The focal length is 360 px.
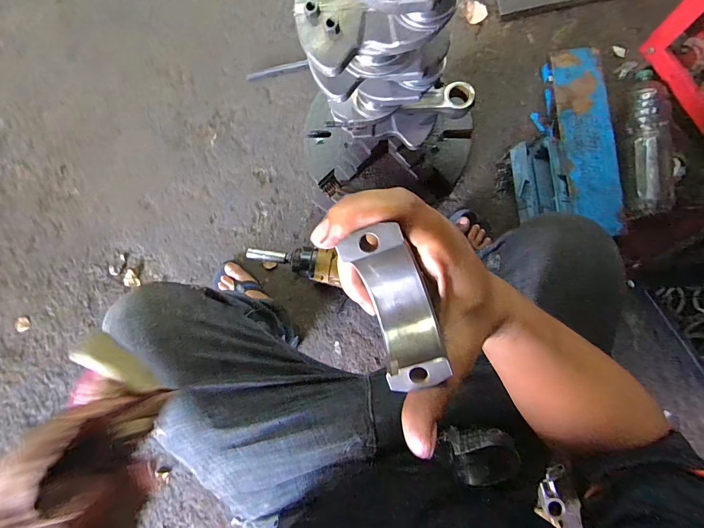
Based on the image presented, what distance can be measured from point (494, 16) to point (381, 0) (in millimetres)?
730

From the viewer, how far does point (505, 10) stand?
0.849 metres

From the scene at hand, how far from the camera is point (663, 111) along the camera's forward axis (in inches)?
30.24

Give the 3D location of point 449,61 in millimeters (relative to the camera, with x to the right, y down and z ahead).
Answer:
(233, -482, 866)

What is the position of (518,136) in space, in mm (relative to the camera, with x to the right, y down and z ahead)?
(389, -299, 852)

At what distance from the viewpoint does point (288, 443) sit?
39.6 cm

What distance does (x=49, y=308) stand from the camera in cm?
93.0

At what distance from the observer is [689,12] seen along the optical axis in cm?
65.0

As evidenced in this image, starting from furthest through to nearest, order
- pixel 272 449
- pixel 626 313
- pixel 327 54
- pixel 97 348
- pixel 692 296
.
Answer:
pixel 626 313, pixel 692 296, pixel 272 449, pixel 327 54, pixel 97 348

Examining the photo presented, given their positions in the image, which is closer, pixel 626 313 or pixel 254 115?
pixel 626 313

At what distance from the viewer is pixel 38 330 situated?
925mm

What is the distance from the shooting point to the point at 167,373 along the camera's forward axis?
1.214 ft

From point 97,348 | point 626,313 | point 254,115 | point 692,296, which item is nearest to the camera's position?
point 97,348

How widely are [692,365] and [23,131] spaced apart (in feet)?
5.570

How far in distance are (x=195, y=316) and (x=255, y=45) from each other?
0.838 meters

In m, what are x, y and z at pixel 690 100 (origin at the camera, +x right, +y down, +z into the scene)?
(0.691, -0.334, 0.744)

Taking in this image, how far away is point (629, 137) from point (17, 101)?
60.38 inches

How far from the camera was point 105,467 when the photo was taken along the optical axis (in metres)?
0.215

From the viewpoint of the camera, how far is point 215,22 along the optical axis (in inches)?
38.38

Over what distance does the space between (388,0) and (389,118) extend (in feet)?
0.824

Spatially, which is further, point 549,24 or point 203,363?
point 549,24

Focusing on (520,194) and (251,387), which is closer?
(251,387)

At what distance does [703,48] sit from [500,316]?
3.049ft
